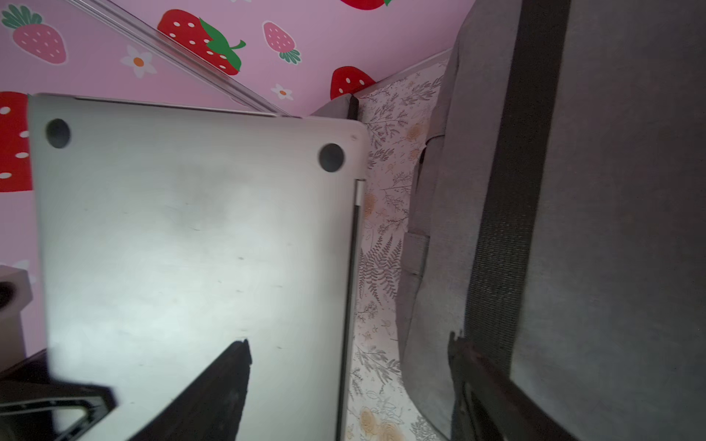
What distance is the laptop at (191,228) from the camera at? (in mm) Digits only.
149

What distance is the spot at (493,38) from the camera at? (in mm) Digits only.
234

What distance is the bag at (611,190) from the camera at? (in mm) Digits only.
150

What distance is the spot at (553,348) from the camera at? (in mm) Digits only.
153

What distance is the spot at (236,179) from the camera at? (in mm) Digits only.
147

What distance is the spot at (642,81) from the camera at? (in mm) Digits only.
152

